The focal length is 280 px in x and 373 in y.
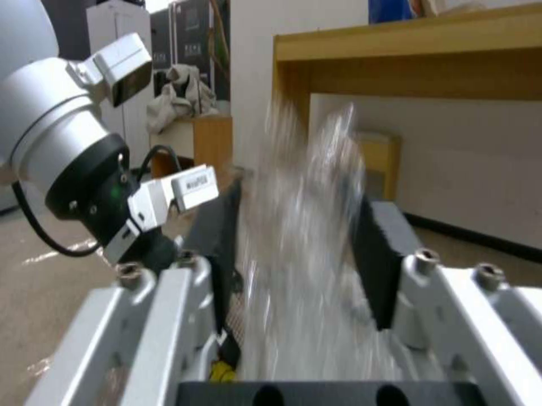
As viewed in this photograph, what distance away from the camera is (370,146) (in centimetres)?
156.2

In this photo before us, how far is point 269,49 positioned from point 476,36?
1.413m

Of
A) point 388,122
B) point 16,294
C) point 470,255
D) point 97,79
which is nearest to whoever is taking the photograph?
point 97,79

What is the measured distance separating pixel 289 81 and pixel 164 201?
156.7 centimetres

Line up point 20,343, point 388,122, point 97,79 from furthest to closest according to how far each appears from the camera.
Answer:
point 388,122
point 20,343
point 97,79

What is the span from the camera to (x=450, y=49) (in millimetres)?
1076

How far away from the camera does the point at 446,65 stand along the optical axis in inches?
54.35

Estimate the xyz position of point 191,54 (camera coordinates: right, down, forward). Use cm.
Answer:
(-90.9, -126.9, 310.6)

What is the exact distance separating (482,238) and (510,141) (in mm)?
391

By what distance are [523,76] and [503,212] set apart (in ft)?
1.640

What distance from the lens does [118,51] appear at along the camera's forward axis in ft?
0.816

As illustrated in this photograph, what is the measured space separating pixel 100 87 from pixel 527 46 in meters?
1.280

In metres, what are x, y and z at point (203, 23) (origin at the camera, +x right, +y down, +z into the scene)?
(-0.726, -1.447, 2.932)

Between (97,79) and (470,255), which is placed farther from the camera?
(470,255)

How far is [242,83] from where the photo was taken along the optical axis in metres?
2.352

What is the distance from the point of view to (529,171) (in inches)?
53.13

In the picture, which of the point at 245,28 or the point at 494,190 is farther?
the point at 245,28

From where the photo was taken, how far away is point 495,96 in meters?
1.340

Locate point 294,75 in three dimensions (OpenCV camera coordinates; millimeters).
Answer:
(143, -603, 1718)

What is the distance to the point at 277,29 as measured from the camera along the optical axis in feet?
6.734

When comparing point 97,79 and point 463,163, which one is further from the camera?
point 463,163

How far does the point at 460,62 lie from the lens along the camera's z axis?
133.7 cm

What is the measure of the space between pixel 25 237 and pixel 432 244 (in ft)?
6.955
